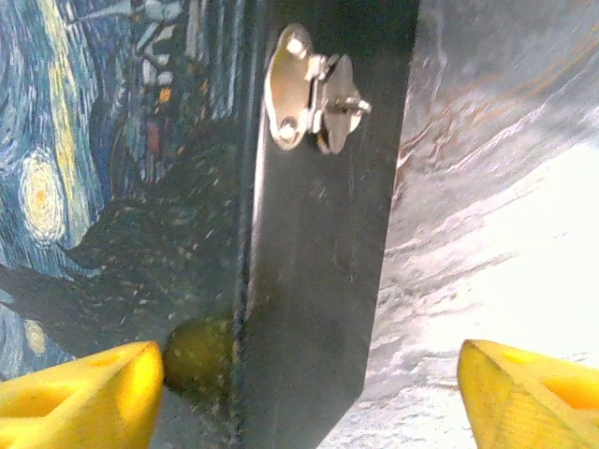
depth of pixel x=385, y=216 = 5.4 inches
less depth (the silver hasp at x=309, y=89 vs pixel x=38, y=148) = The silver hasp at x=309, y=89
pixel x=35, y=393–the silver hasp at x=309, y=89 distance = 3.2 inches
Distance (pixel x=385, y=216, pixel x=212, y=116) = 3.3 inches
pixel x=473, y=111 camera distance = 4.8 inches
